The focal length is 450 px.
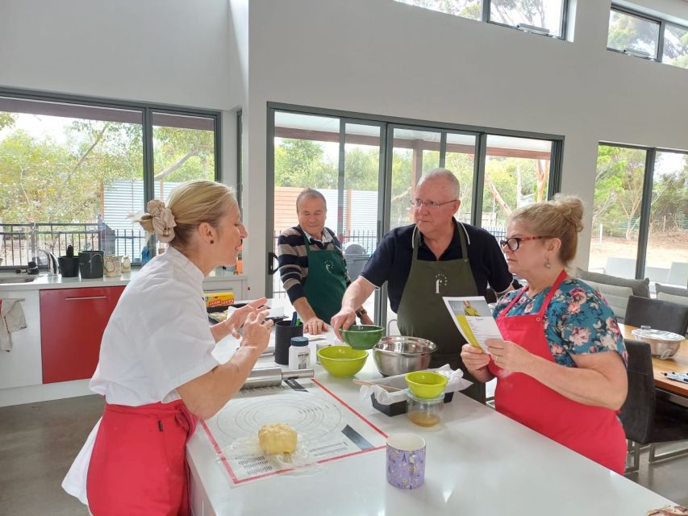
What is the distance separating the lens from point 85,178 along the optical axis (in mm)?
3988

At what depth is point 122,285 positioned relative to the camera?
141 inches

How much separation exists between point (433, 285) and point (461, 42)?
141 inches

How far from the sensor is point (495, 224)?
5.32 m

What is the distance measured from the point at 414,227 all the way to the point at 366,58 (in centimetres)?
265

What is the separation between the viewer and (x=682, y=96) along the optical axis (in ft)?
20.3

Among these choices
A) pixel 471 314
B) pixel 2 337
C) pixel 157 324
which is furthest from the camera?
pixel 2 337

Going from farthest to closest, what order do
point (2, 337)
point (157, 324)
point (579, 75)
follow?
point (579, 75) → point (2, 337) → point (157, 324)

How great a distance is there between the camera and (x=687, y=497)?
2.54 m

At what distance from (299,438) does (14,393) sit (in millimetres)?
3332

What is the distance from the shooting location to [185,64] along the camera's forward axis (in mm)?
4102

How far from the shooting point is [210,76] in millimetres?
4199

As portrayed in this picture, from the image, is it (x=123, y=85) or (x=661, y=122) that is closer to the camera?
(x=123, y=85)

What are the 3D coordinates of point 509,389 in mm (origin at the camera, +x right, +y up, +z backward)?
(549, -438, -1505)

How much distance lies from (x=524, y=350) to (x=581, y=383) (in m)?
0.17

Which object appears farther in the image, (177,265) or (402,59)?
(402,59)

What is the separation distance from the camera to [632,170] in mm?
6188

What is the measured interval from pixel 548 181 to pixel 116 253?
4871 millimetres

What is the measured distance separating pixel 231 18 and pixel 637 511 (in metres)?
4.52

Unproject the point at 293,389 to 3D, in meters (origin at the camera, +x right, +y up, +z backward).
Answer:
(-0.18, -0.46, -1.59)

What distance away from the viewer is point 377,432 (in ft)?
4.25

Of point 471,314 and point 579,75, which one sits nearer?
point 471,314

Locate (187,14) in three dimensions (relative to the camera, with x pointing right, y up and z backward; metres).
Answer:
(-1.40, 2.19, -4.07)
